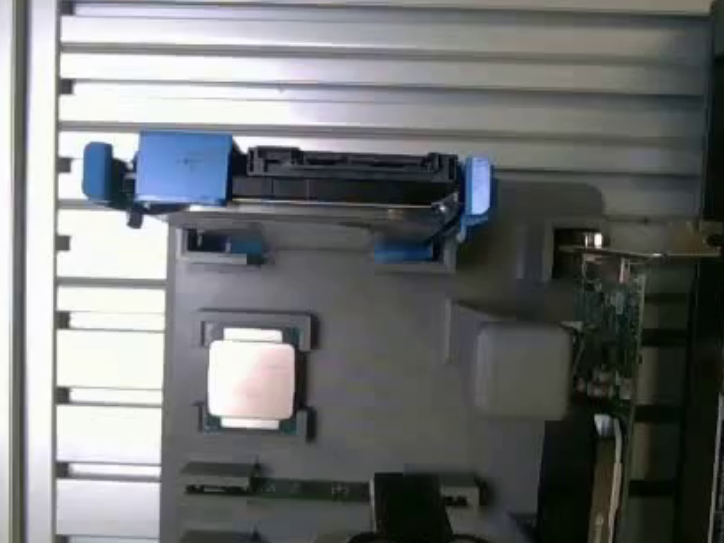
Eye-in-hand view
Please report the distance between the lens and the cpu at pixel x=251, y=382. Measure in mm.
Roughly 338 mm from the viewpoint.
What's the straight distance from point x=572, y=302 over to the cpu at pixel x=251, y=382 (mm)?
Approximately 163 mm.
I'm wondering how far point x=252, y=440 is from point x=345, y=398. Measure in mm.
They're about 52 mm apart.
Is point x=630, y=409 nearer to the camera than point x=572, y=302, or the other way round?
Going with point x=630, y=409.
